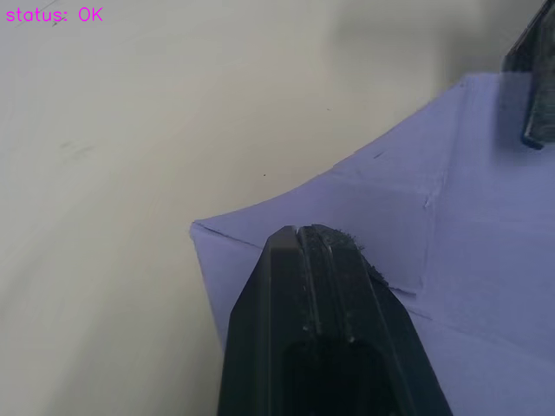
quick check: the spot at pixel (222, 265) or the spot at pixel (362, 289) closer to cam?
the spot at pixel (362, 289)

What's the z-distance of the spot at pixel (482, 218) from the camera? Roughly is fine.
9 cm

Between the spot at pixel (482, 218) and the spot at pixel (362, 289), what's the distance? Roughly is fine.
5 cm

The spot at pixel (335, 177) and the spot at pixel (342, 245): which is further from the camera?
the spot at pixel (335, 177)

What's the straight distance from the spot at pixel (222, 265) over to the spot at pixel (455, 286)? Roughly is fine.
6 cm

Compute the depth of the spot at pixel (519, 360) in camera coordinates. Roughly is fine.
8 cm

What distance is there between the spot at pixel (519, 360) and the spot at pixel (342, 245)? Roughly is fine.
5 cm

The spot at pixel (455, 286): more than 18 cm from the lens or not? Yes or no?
no

